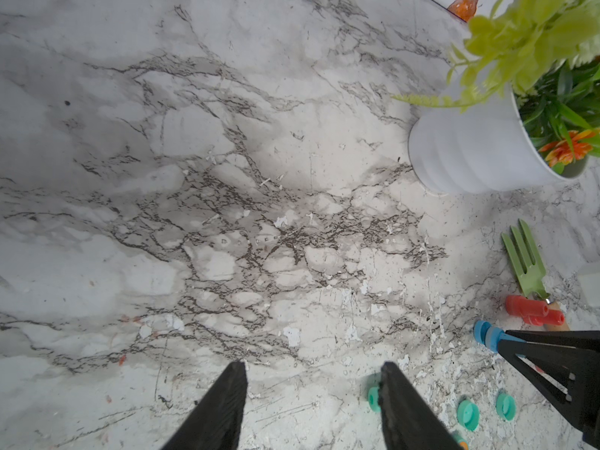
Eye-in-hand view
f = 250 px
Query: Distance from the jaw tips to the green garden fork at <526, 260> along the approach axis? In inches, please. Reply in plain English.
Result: Along the tool axis, the green garden fork at <526, 260> sits beyond the tool tip by 9.5 inches.
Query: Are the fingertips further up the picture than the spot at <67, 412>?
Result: Yes.
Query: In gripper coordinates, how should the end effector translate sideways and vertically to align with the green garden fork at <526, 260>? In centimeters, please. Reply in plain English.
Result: The in-plane displacement from the gripper axis to the green garden fork at <526, 260> amounts to 30.9 centimeters right and 11.3 centimeters down.
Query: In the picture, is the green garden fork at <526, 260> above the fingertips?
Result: Yes.
